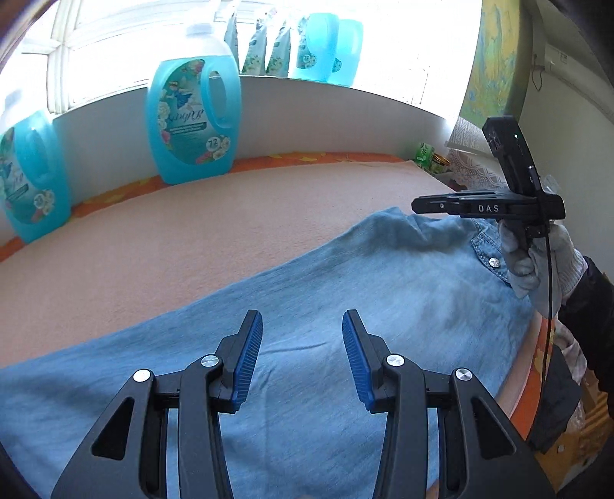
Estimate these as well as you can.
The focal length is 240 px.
Which is at a greater distance from the camera, pixel x=299, y=252 or pixel x=382, y=403? Answer: Pixel x=299, y=252
Which is at a greater distance from the camera, pixel x=294, y=314 or pixel x=267, y=268? Answer: Pixel x=267, y=268
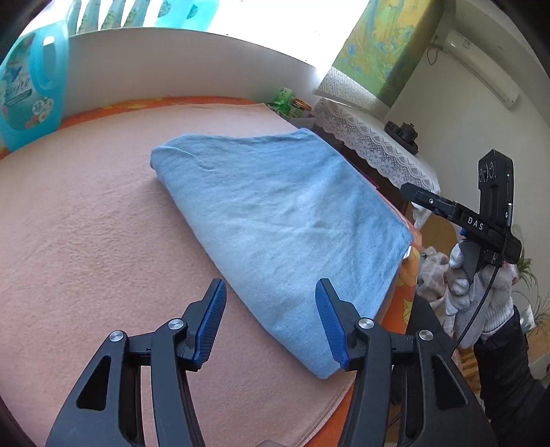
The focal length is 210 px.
Which is at a greater distance from the camera, pixel x=402, y=104 or pixel x=387, y=150? Answer: Pixel x=402, y=104
Which is at a greater distance from the camera, pixel x=274, y=76 or pixel x=376, y=108? Answer: Pixel x=376, y=108
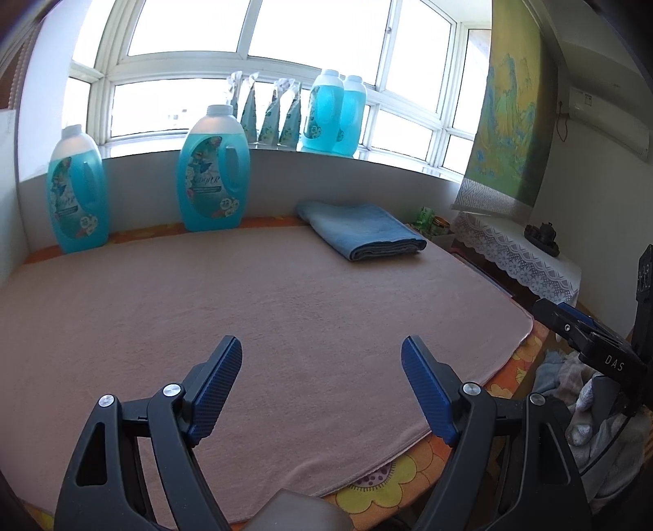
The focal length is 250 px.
Which is at a greater distance from the camera, pixel x=146, y=208 or pixel x=374, y=304? Answer: Pixel x=146, y=208
Which is at a greater distance from the camera, pixel x=318, y=122 or pixel x=436, y=222? Answer: Pixel x=436, y=222
